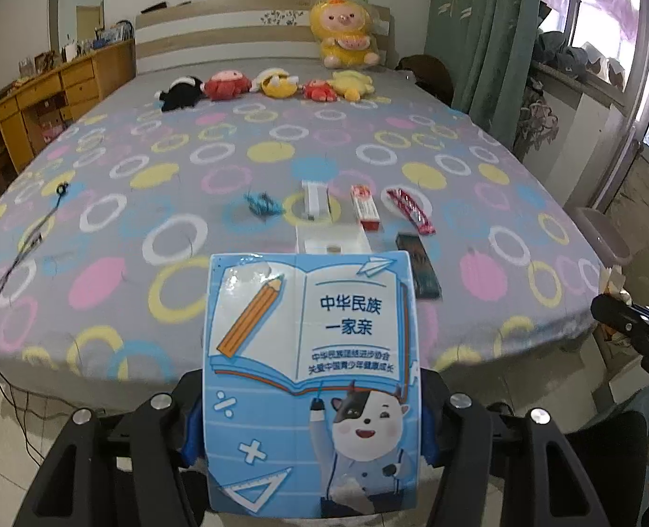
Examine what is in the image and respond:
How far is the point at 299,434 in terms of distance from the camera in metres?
0.07

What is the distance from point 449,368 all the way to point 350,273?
322 millimetres

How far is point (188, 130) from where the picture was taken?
0.70 meters

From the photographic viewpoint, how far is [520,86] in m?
0.90

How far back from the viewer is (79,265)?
34.5cm

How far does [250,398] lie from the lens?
0.07m

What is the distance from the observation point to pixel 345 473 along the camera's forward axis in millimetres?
64

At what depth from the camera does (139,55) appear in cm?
132.3

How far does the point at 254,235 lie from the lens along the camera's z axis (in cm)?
42.4

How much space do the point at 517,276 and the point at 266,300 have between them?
19.59 inches

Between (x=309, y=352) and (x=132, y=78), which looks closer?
(x=309, y=352)

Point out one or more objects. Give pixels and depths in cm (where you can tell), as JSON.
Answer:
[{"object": "black cable", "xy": [12, 265]}, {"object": "blue milk carton", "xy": [308, 378], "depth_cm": 7.3}]

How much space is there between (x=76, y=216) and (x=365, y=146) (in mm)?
694

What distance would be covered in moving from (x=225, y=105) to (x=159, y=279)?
0.78m

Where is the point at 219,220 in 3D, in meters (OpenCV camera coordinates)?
(-0.168, -0.070, 0.441)

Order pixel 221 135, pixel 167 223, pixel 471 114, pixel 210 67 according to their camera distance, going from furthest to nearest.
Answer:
1. pixel 210 67
2. pixel 471 114
3. pixel 221 135
4. pixel 167 223

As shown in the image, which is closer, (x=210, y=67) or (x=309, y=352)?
(x=309, y=352)

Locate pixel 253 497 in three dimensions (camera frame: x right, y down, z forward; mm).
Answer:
(-19, 66, 60)
